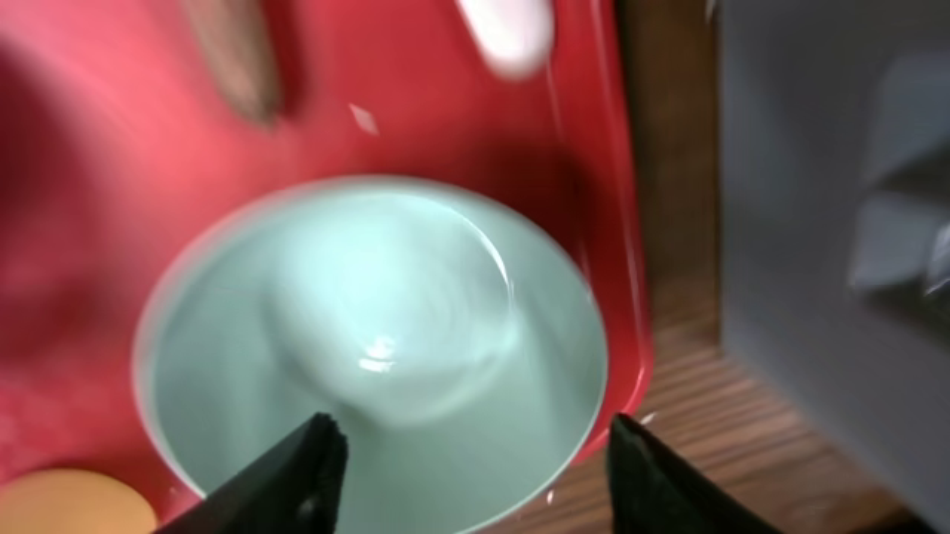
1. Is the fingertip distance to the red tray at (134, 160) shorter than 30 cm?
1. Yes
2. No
1. Yes
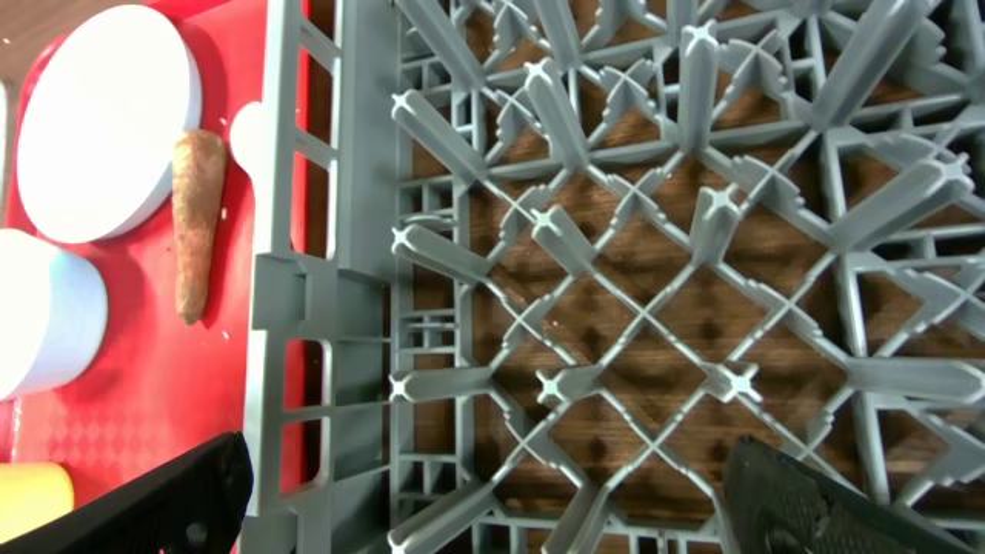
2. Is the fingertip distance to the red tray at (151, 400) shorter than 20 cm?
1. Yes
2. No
2. No
